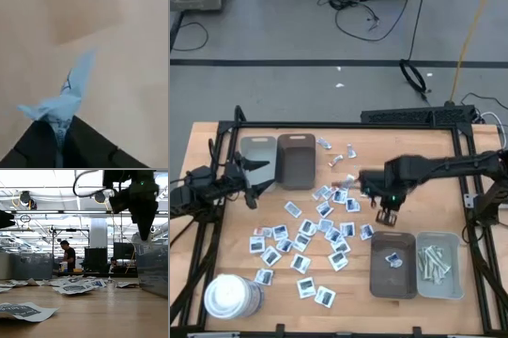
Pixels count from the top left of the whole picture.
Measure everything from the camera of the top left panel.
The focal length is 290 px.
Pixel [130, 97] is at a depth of 8.8 inches.
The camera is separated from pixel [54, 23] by 7.8 inches.
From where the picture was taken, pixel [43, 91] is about 8.5 inches away.
